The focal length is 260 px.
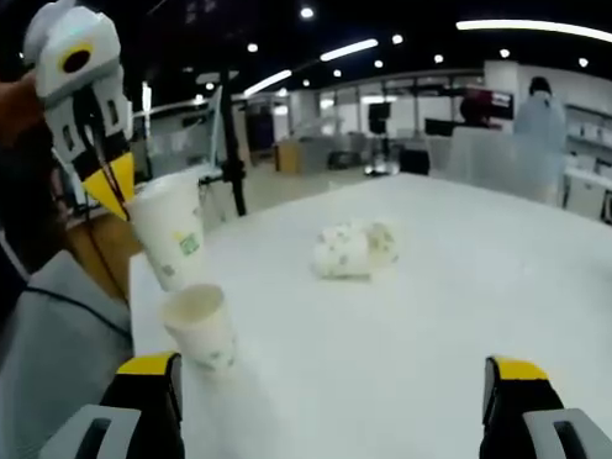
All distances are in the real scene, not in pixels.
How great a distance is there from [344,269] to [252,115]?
5.95 metres

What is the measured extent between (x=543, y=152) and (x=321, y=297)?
1.03m

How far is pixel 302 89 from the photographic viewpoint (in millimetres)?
5413

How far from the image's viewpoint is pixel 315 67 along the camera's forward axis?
17.110 feet

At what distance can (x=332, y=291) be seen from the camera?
0.39 m

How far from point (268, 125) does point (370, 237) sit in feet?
19.18

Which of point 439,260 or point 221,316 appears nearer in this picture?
point 221,316

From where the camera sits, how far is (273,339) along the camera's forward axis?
0.987ft

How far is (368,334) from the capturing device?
0.29 metres

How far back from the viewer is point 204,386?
0.23 meters

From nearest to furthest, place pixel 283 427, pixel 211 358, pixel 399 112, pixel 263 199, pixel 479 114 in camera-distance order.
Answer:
pixel 283 427
pixel 211 358
pixel 479 114
pixel 263 199
pixel 399 112

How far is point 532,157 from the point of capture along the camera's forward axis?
28.06 inches

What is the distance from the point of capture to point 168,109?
513.2 cm

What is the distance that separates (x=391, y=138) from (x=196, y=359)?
5669 mm

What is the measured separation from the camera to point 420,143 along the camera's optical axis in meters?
4.31

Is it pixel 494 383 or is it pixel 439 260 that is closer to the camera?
pixel 494 383

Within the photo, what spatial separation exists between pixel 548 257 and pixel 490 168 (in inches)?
25.68

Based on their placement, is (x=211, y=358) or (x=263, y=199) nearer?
(x=211, y=358)

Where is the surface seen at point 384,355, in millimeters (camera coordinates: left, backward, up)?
(-85, -256, -140)

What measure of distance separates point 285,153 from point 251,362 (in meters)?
5.45

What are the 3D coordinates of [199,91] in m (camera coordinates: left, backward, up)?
(2.629, -5.309, 3.323)

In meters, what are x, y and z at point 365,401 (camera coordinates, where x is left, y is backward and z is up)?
(-0.054, -0.205, -0.164)

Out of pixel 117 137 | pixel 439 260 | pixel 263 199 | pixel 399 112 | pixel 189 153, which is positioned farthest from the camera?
pixel 189 153
